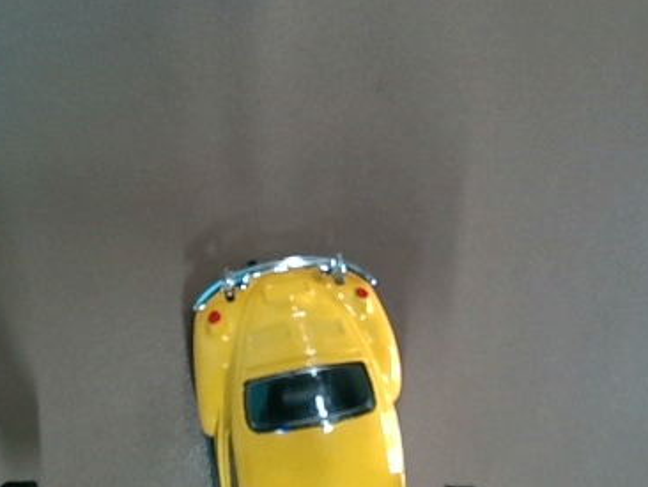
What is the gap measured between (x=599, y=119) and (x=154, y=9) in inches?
4.22

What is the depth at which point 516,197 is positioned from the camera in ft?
0.557

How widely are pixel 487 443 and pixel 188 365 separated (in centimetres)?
8.4

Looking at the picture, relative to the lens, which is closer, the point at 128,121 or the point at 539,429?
the point at 128,121

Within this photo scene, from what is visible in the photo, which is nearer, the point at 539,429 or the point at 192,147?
the point at 192,147

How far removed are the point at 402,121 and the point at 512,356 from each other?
0.227 feet

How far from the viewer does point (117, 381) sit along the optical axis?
0.160 m

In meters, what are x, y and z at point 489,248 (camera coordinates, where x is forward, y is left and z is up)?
(0.172, -0.041, -0.001)

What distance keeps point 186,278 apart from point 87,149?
36mm

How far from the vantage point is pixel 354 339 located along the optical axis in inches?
5.69

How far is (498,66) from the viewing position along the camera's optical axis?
160mm

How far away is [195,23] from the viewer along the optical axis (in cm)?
14.4

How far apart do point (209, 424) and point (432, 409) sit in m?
0.063

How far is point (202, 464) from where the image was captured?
171 mm

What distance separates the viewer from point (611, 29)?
164mm

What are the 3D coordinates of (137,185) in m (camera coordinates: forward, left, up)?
(0.150, 0.041, 0.013)

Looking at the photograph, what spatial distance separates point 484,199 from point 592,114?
33mm

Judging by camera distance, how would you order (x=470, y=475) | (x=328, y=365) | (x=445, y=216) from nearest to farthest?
(x=328, y=365)
(x=445, y=216)
(x=470, y=475)

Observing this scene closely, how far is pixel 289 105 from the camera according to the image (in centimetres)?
15.3

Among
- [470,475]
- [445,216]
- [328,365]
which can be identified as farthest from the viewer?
[470,475]

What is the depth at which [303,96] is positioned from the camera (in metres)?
0.153

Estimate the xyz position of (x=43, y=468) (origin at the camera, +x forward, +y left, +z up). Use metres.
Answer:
(0.162, 0.068, -0.055)

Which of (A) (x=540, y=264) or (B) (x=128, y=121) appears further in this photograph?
(A) (x=540, y=264)
